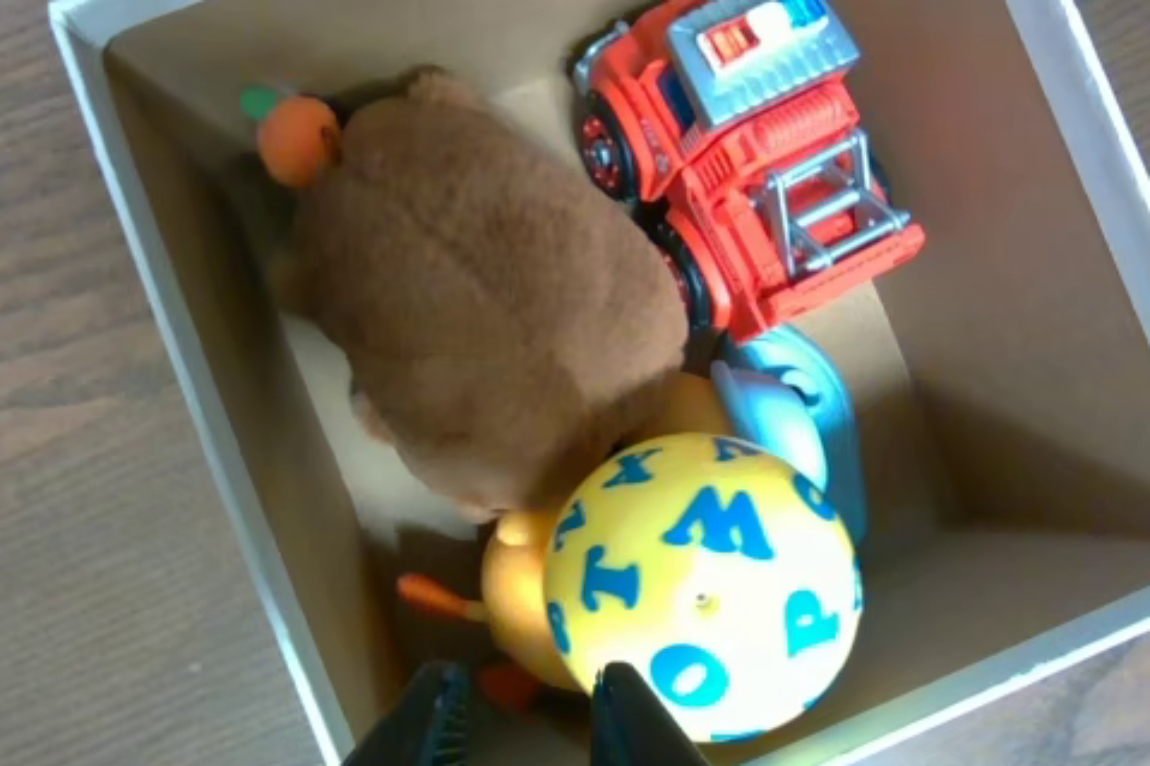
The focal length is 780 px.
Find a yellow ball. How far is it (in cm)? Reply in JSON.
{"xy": [704, 575], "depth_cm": 13.7}
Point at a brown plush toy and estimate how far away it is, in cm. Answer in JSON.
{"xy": [486, 284], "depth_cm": 15.4}
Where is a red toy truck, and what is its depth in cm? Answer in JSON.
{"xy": [719, 130], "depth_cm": 18.5}
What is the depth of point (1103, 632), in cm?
14.8
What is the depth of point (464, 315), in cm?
15.5
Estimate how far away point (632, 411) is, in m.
0.175
